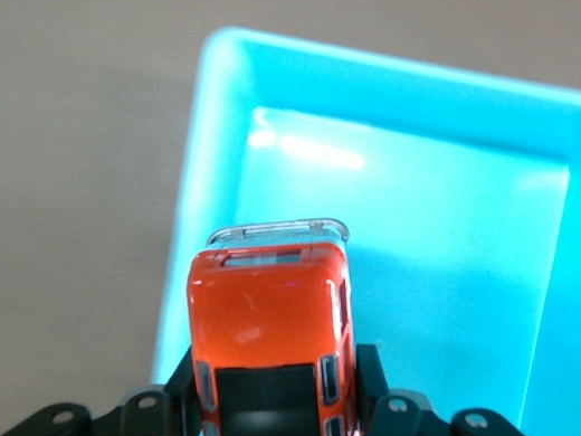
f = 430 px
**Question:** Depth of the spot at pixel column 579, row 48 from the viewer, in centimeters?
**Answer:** 28.1 centimeters.

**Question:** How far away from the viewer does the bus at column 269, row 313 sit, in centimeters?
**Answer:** 11.5 centimeters.

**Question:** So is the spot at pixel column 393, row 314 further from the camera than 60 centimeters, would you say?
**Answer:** No.

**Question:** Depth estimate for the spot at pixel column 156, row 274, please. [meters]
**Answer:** 0.298 meters.

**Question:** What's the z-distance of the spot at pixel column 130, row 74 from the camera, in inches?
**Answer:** 11.5 inches.

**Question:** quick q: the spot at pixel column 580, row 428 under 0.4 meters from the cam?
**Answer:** Yes.

